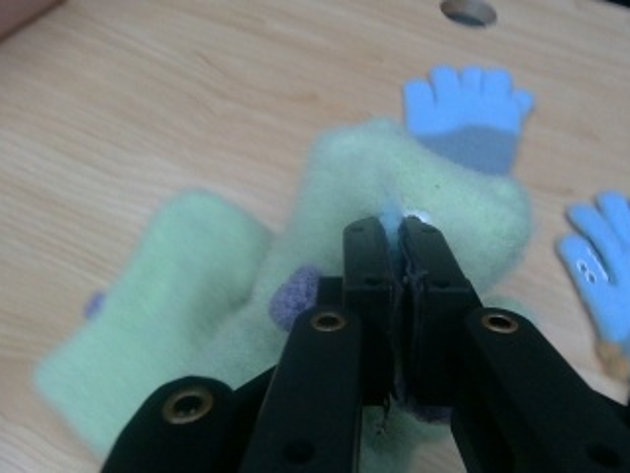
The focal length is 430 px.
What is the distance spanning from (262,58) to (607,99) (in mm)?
256

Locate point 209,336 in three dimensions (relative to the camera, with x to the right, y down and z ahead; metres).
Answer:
(-0.044, 0.042, 0.183)

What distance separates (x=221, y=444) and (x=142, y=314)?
0.151 metres

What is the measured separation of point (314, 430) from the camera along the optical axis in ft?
0.158

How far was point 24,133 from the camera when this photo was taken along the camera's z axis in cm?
26.6

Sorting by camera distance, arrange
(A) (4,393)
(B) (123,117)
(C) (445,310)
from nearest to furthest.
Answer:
(C) (445,310) < (A) (4,393) < (B) (123,117)

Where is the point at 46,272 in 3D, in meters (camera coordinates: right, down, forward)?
(-0.131, 0.018, 0.218)

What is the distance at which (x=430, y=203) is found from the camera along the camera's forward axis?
125 mm

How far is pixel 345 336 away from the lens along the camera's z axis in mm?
65

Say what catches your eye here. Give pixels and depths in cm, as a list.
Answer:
- green mitten (392,186): 12.4 cm

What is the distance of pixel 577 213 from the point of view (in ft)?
0.780

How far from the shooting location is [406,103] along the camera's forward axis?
28.6cm

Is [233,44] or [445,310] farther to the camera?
[233,44]

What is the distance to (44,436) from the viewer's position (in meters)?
0.180

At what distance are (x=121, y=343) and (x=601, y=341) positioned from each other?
0.220 metres

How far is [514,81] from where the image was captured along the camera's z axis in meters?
0.308

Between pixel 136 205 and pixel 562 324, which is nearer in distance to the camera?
pixel 562 324

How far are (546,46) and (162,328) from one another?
0.353m
